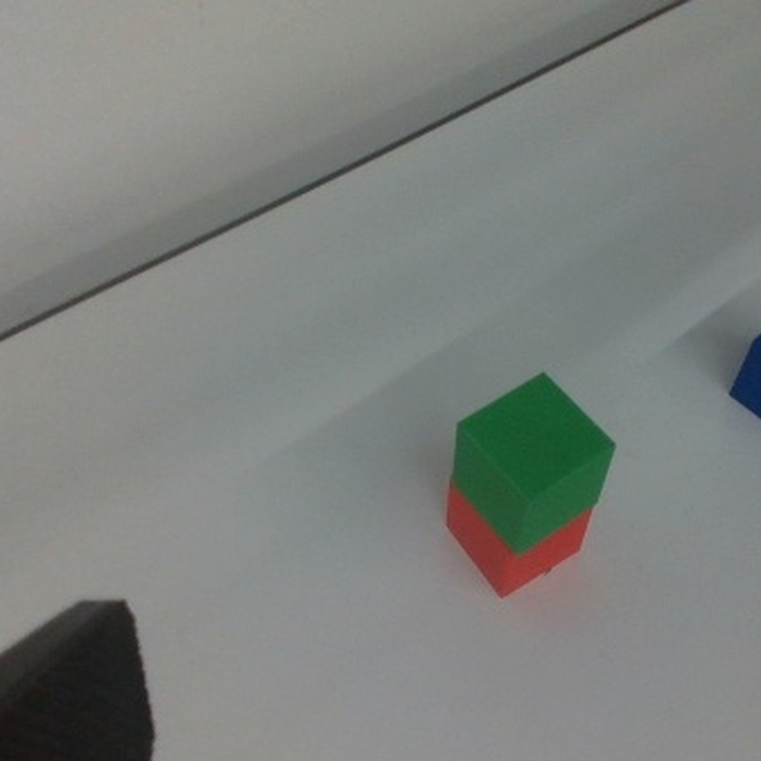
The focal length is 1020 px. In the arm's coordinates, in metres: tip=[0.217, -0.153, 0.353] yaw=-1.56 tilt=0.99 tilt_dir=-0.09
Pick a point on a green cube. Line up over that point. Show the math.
Green cube: at (531, 450)
Spot straight below the gripper: below the picture
Error right in the picture ≈ 0.048 m
Error up in the picture ≈ 0.193 m
Picture right, in the arm's axes = (cos(yaw), sin(yaw)) = (cos(-1.56), sin(-1.56)) = (0.011, -1.000)
Picture up, in the arm's axes = (-sin(yaw), cos(yaw)) = (1.000, 0.011)
Move = error right · picture right + error up · picture up = 0.048 · (0.011, -1.000) + 0.193 · (1.000, 0.011) = (0.194, -0.046) m
New position = tip + move = (0.217, -0.153) + (0.194, -0.046) = (0.411, -0.199) m
Distance to move = √(0.194² + (-0.046)²) = 0.199 m
Lined up before moving (within 0.02 m)? 0.199 ≥ 0.02, so no
